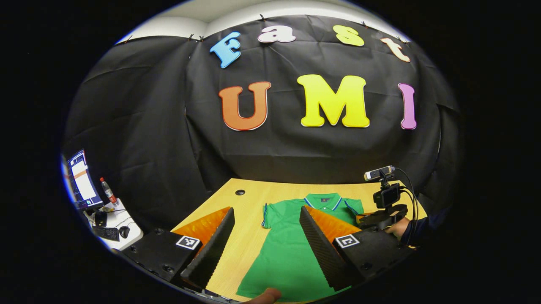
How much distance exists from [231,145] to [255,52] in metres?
0.67

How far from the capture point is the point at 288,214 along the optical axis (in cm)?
47.6

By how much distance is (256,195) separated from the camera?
63.1cm

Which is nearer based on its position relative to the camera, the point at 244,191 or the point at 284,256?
the point at 284,256

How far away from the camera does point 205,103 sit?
0.70 meters

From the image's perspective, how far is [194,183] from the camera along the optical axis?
76.6 cm

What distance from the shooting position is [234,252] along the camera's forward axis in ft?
0.99

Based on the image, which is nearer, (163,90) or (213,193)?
(163,90)

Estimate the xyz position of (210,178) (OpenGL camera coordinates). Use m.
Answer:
(-0.404, -0.193, -0.858)

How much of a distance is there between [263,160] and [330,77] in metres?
0.61

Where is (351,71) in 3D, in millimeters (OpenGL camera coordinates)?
(417, 479, -469)

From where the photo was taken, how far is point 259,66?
0.61m

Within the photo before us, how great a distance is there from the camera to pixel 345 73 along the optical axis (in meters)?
0.48

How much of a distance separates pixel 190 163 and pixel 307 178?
27.62 inches

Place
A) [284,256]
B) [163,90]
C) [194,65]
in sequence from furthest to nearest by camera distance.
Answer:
[194,65] > [163,90] > [284,256]

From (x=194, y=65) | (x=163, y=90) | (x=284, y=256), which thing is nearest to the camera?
(x=284, y=256)

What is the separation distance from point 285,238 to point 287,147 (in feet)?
1.53

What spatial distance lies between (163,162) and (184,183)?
204 mm

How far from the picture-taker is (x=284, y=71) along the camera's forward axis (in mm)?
578

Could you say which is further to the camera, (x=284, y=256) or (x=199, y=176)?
(x=199, y=176)

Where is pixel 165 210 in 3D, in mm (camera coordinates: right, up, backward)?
(-646, -400, -588)

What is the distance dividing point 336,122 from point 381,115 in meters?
0.27

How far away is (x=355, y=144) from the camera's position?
1.832 feet
